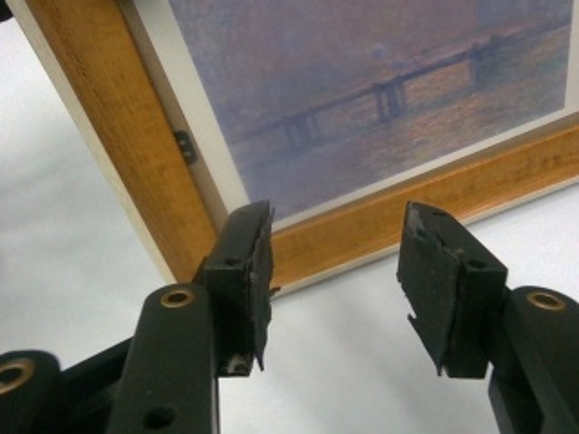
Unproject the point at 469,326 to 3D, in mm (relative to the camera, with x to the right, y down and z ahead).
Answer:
(34, 21, 74)

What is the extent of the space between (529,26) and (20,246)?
0.295 metres

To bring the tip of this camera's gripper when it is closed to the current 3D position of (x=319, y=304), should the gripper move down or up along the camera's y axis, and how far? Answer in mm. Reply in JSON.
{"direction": "down", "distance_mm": 36}

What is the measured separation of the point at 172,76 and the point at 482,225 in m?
0.166

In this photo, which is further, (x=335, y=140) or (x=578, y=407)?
(x=335, y=140)

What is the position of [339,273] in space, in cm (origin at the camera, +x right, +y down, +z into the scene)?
(2.5, 2.9, 19.8)

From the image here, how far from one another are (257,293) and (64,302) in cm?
17.5

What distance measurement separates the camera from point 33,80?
353 mm

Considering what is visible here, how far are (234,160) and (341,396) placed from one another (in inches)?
4.35

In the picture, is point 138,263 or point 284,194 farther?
point 138,263

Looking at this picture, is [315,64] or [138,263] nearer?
[315,64]

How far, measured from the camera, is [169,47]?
0.144 m

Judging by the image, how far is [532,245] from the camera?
7.62 inches

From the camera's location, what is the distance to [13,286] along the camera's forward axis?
0.732 ft

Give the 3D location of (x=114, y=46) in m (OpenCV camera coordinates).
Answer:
(-0.060, -0.059, 0.136)

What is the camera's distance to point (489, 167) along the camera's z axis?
0.649 feet

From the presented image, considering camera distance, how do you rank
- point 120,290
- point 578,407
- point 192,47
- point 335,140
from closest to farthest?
point 578,407, point 192,47, point 335,140, point 120,290

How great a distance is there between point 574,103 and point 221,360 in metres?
0.211

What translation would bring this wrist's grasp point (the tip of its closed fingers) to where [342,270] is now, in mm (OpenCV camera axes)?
(15, 20, 84)

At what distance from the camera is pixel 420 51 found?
0.165 meters

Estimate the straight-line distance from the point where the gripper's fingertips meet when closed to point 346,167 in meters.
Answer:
0.080

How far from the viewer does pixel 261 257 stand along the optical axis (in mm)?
89

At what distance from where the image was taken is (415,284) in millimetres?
92

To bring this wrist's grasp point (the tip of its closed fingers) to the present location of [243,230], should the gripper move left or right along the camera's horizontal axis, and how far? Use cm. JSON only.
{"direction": "left", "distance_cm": 2.2}

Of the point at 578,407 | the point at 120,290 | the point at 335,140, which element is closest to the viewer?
the point at 578,407

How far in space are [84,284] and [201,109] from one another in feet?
0.415

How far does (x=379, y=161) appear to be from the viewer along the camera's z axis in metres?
0.187
